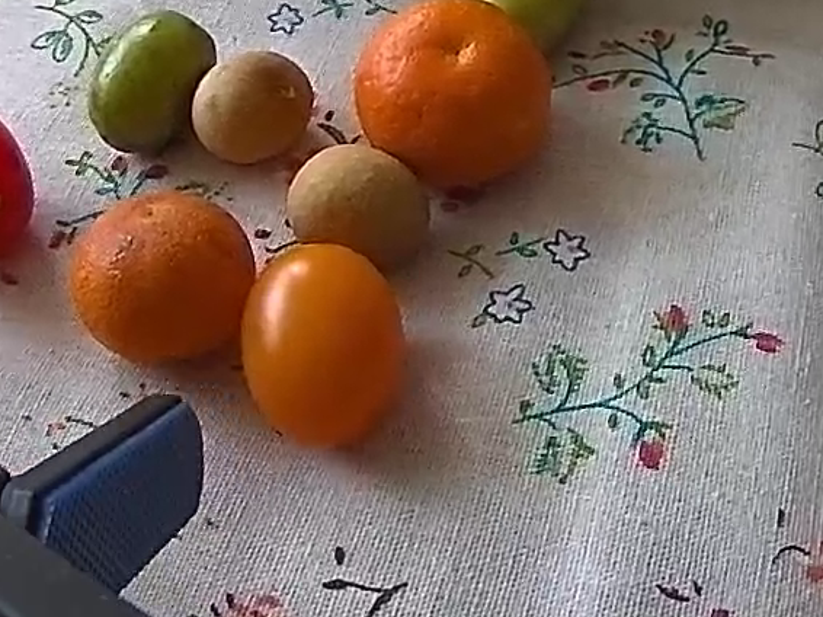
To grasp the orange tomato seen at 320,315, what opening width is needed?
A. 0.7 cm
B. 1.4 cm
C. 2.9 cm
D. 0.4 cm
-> C
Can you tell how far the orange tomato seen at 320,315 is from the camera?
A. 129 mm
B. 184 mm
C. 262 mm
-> B
